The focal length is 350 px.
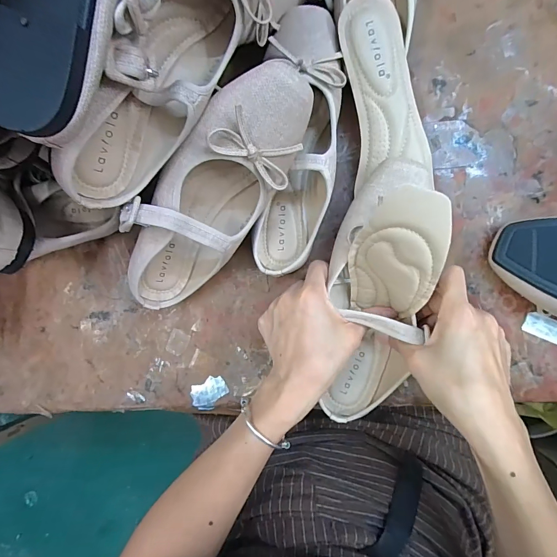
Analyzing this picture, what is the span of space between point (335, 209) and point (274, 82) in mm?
141

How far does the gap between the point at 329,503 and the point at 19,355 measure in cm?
38.0

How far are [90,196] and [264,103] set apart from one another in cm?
14.6

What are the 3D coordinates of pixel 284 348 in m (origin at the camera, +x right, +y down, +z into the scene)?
(0.005, 0.061, 0.303)

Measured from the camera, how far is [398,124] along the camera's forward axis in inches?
12.33

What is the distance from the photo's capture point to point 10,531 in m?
1.265

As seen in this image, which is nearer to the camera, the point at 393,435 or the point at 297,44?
the point at 297,44

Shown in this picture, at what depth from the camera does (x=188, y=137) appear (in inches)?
10.20

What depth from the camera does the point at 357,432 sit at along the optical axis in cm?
39.7

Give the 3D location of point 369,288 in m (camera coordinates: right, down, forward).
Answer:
(0.085, 0.009, 0.323)

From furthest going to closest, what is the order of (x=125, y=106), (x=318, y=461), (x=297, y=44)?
(x=318, y=461) > (x=297, y=44) > (x=125, y=106)

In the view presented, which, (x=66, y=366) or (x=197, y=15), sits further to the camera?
(x=66, y=366)

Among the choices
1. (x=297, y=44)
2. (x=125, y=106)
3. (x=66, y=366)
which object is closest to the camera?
(x=125, y=106)

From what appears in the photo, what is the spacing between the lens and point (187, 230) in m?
0.282

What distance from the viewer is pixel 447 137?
33.2 cm

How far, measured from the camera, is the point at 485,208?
32.9cm

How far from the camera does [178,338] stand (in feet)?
1.239

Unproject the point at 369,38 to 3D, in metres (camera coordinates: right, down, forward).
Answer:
(0.078, -0.206, 0.298)

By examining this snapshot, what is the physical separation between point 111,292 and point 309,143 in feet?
0.877

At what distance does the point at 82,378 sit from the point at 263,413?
0.232 metres

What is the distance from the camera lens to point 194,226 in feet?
0.931

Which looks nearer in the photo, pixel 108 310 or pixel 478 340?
pixel 478 340

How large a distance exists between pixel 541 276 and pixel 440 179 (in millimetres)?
121
